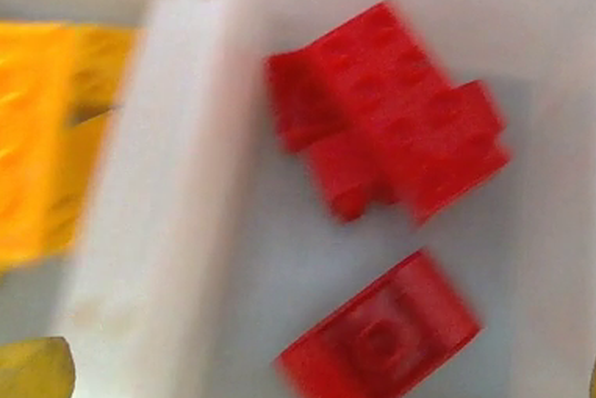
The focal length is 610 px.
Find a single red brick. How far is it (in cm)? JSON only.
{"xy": [377, 343], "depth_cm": 18.7}
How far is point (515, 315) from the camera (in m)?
0.206
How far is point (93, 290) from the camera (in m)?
0.140
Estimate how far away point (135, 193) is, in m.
0.147
